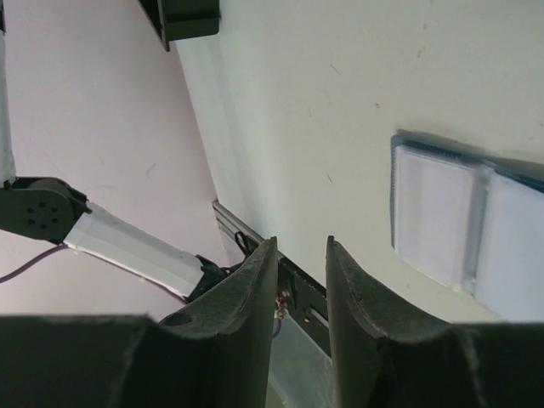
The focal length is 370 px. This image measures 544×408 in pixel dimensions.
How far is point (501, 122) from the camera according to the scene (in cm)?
19.2

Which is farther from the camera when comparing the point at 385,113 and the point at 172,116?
the point at 172,116

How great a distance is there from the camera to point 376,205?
323 mm

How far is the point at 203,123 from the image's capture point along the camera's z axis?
0.759 meters

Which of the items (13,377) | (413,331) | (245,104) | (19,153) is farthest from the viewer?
(19,153)

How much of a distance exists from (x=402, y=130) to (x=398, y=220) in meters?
0.069

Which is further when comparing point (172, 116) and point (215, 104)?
point (172, 116)

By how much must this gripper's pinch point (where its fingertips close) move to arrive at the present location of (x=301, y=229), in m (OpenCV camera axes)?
(0.028, 0.018, 0.345)

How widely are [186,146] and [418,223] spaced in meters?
0.685

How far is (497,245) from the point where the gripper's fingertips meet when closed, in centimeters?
13.4

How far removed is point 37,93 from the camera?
711 millimetres

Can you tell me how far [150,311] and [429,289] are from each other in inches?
31.02

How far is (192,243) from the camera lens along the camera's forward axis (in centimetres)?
93.3

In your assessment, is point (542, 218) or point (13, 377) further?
point (542, 218)

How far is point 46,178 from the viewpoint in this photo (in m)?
0.490

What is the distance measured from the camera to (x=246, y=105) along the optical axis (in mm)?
520

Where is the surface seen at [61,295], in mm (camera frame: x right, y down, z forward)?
(-450, 197, 826)

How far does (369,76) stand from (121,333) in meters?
0.281

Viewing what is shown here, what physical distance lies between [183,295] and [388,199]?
0.400 meters

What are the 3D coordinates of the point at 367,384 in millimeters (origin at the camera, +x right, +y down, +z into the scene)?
(15, 28, 56)

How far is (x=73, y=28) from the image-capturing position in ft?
2.325

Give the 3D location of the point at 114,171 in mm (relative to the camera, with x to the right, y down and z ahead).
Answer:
(-331, -69, 805)

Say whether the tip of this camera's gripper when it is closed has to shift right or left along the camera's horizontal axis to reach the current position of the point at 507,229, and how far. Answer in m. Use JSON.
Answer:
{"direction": "right", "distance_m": 0.121}

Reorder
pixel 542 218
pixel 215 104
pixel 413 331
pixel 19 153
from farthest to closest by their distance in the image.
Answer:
pixel 19 153
pixel 215 104
pixel 542 218
pixel 413 331

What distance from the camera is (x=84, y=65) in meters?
0.731

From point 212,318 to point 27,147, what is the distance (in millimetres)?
801

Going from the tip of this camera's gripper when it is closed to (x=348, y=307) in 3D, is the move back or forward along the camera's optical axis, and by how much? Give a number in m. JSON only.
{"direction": "back", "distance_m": 0.069}
